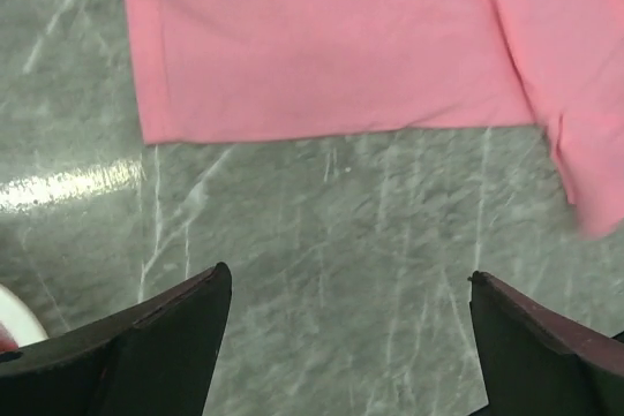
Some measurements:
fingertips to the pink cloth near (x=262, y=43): 27 cm
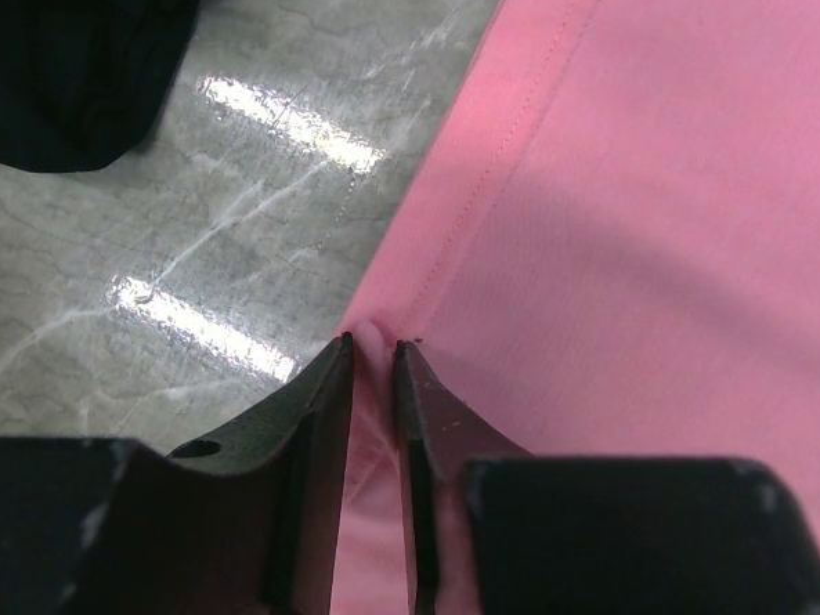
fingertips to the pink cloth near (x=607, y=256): 7 cm
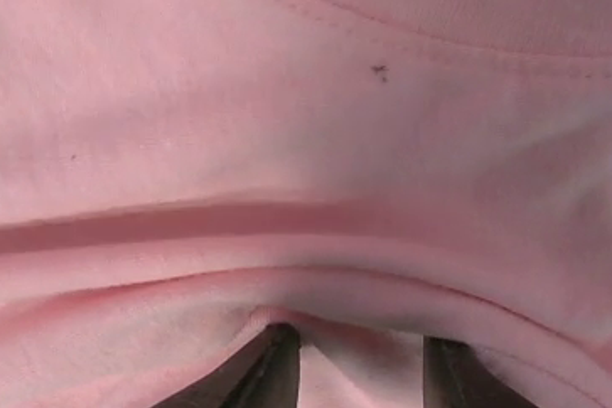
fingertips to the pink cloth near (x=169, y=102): 7 cm
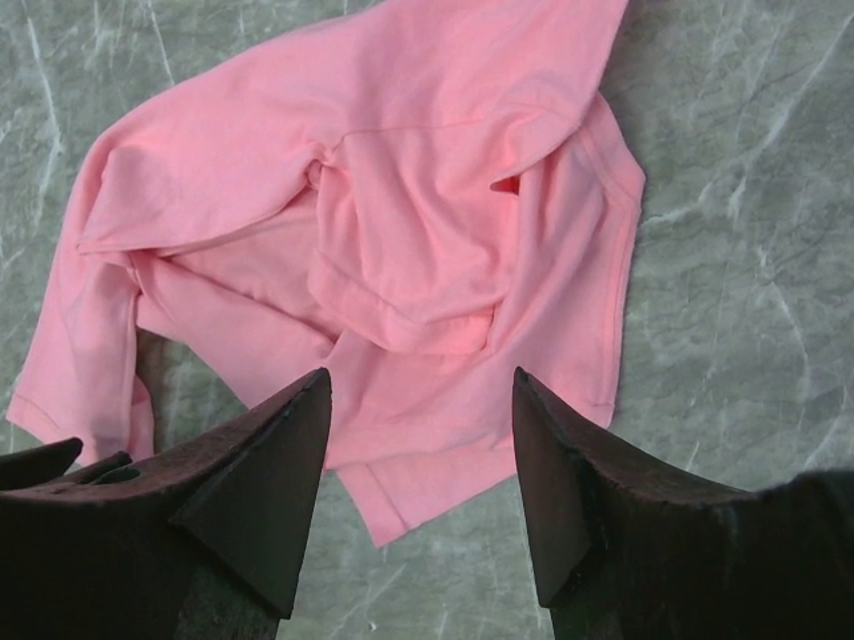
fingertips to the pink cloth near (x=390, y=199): 20 cm
